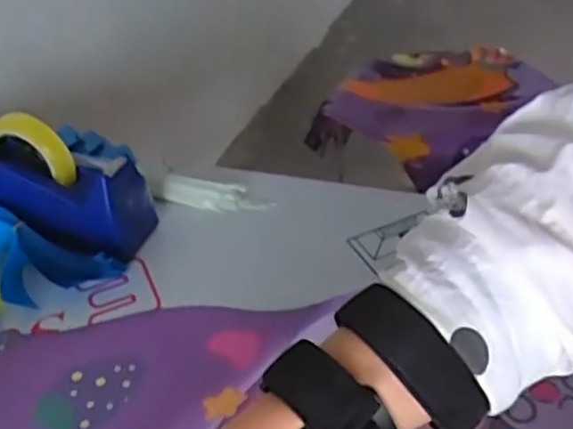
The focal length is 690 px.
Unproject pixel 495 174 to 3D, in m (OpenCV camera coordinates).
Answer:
(0.088, -0.017, 0.288)

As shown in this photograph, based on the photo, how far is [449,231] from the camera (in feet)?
0.924

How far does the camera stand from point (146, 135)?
1722mm

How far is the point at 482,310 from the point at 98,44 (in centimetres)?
152.5

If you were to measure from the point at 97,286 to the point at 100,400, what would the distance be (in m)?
0.143

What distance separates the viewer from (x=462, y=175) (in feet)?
1.038

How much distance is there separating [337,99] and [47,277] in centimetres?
55.5

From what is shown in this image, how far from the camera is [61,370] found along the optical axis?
585mm

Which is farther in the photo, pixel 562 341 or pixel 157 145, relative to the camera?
pixel 157 145

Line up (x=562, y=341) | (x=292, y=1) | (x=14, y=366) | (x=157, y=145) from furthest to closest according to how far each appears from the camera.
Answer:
(x=157, y=145)
(x=292, y=1)
(x=14, y=366)
(x=562, y=341)

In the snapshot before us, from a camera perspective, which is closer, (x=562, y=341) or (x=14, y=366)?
(x=562, y=341)

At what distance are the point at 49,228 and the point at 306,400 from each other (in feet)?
1.698

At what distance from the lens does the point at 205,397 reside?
546 millimetres

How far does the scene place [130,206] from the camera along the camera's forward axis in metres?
0.688

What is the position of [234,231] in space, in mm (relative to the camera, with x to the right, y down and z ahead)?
(-60, 20, 795)

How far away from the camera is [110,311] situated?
2.138ft

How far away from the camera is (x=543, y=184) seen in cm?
27.1

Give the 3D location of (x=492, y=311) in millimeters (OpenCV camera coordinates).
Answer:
(78, 37, 261)

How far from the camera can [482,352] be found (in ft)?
0.842

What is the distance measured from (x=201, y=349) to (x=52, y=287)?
17.5 centimetres

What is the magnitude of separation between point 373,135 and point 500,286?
0.742 meters

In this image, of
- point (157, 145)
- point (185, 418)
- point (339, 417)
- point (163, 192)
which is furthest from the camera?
point (157, 145)

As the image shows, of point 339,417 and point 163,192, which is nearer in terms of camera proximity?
point 339,417
